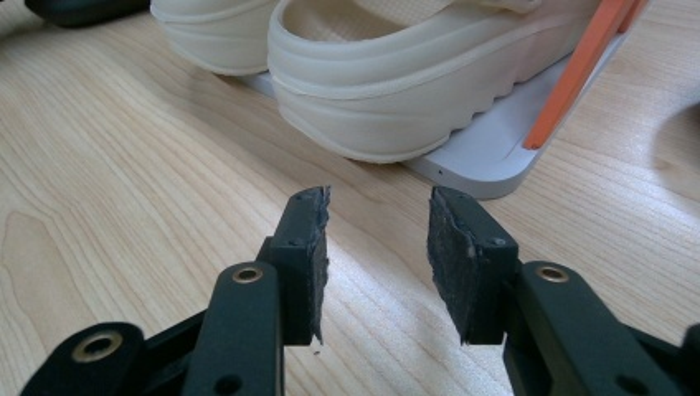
What is the distance between point (283, 30) and the cream sandals at pixel (413, 75), measured point to point? Use a full sentence.

The direct distance between point (283, 30) and the cream sandals at pixel (413, 75) works out to 0.051 meters.

What is the distance between point (425, 180) and point (524, 332), measured point to point? Use a full sentence.

The direct distance between point (425, 180) and point (524, 332) works out to 0.107 meters.

What is the distance between point (664, 317) and point (134, 253), measured point to point? Use a full sentence.

The direct distance between point (664, 317) and point (134, 253) works out to 0.212 meters.

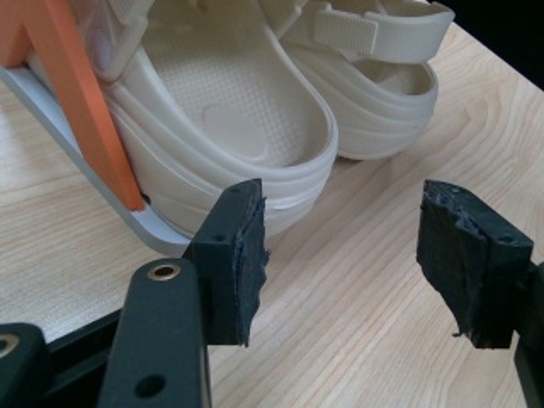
What is the distance between the orange rack support at pixel (73, 94) and point (164, 124), measured point to point? Use a full sentence.

The direct distance between the orange rack support at pixel (73, 94) and point (164, 124) works out to 0.041 meters.

What is the distance between point (16, 233) and point (415, 349), measured point to point? Use a full sentence.

The direct distance between point (16, 233) and point (415, 349) works out to 0.197 meters.

What is the distance between point (534, 272) and point (16, 102), measured point to point? Use a full sentence.

The direct distance between point (534, 272) and point (16, 102) works out to 0.243 meters.

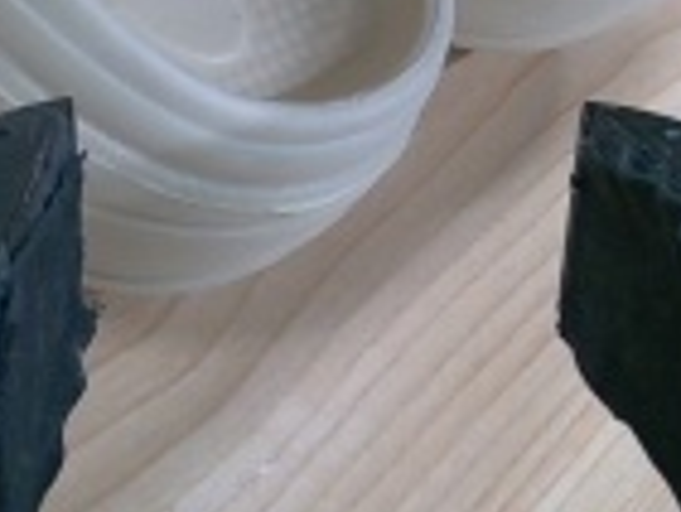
What is the distance between point (311, 36) and point (557, 171), measured point to point? Use a full sentence.

The direct distance between point (311, 36) and point (557, 171) works out to 0.104 meters.

What is the distance between point (388, 79) and point (403, 326), measured point to point? Use a full sentence.

The direct distance between point (388, 79) and point (403, 326) works out to 0.076 meters.

What is the distance between point (16, 36) and point (485, 41), measured point to point? Use a full sentence.

The direct distance between point (16, 36) and point (485, 41) works out to 0.125 meters.

